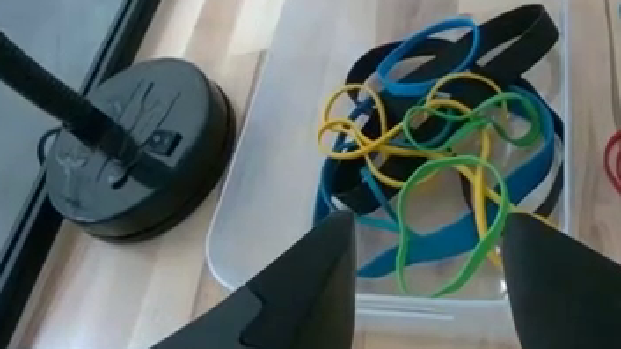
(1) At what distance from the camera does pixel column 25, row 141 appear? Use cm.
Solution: 214.6cm
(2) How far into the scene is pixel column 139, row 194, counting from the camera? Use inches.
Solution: 13.7in
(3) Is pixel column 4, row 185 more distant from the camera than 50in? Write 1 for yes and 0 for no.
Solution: 1
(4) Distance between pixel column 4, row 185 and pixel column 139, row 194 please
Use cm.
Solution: 195.7cm
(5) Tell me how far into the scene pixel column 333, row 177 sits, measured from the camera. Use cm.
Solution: 28.5cm
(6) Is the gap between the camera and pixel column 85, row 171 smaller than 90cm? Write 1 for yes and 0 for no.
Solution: 1
